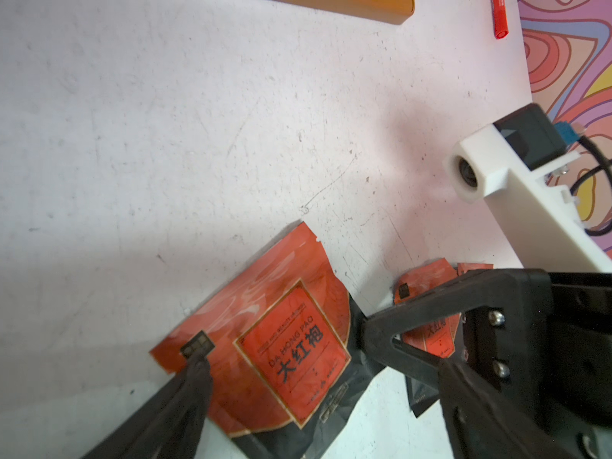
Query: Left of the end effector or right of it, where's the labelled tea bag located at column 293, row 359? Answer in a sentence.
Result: Relative to the gripper, the labelled tea bag located at column 293, row 359 is on the left.
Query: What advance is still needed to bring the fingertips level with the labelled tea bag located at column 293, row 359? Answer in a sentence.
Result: Along the gripper's pointing direction, the labelled tea bag located at column 293, row 359 lies ahead of the fingertips by 1.6 cm.
